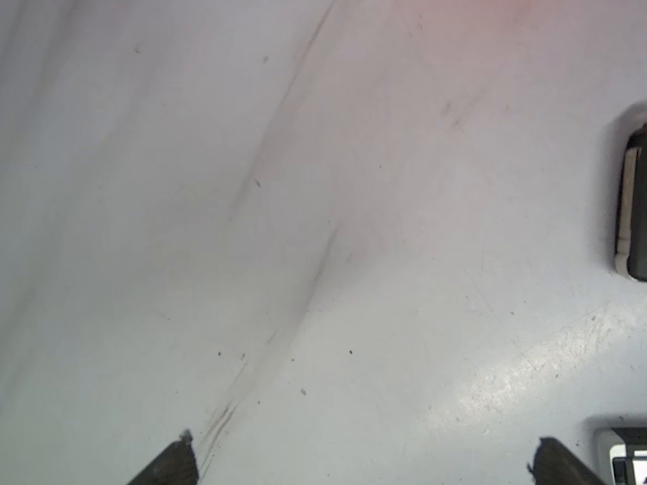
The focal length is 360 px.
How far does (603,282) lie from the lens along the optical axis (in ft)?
0.53

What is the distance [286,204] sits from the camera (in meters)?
0.17

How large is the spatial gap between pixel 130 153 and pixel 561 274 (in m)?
0.21

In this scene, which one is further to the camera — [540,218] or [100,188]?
[100,188]

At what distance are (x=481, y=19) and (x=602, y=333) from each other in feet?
0.48

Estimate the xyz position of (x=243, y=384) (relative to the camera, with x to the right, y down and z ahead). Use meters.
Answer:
(-0.039, 0.067, 0.188)

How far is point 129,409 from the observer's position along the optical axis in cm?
19.6

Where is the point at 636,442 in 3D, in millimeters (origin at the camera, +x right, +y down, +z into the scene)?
(145, 87, 156)

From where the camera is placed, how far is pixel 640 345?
16.2 centimetres

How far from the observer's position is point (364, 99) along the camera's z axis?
166 mm

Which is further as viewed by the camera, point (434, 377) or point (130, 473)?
point (130, 473)

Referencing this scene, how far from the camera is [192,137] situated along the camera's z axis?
0.580ft

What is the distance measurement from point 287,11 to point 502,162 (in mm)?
116

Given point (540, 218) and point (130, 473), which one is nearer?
point (540, 218)

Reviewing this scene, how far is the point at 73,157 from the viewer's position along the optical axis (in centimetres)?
18.5

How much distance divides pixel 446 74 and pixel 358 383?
0.14 metres

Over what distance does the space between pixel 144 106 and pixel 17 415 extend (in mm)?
164

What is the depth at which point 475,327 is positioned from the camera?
0.17 m

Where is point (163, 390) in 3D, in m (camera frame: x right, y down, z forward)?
(-0.080, 0.071, 0.193)

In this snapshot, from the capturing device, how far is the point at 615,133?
0.15 metres

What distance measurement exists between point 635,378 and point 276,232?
18.6cm
